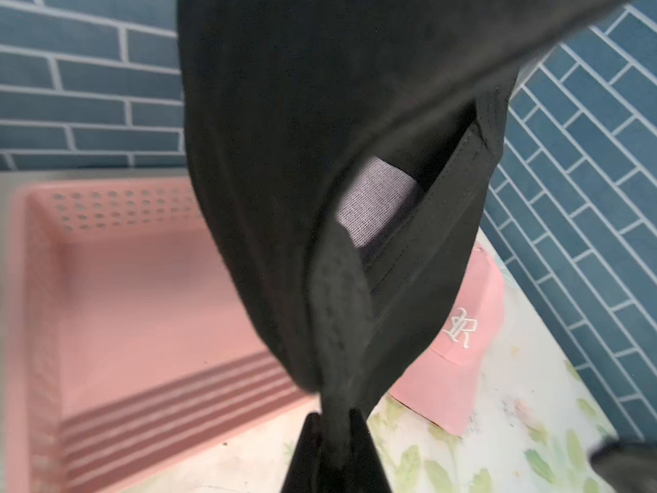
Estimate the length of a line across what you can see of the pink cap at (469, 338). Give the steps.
Actual span ≈ 19.5 cm
Edge pixels: (423, 416), (503, 282)
Span in pixels = √((503 - 423)² + (416 - 282)²) = 156 px
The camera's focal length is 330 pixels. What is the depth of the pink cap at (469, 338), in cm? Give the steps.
Distance = focal length · actual span / span in pixels = 330 · 19.5 / 156 = 41.2 cm
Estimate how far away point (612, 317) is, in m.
0.568
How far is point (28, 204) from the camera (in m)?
0.298
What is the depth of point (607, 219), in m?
0.560
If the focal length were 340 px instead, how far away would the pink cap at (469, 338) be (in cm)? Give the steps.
Distance = focal length · actual span / span in pixels = 340 · 19.5 / 156 = 42.5 cm
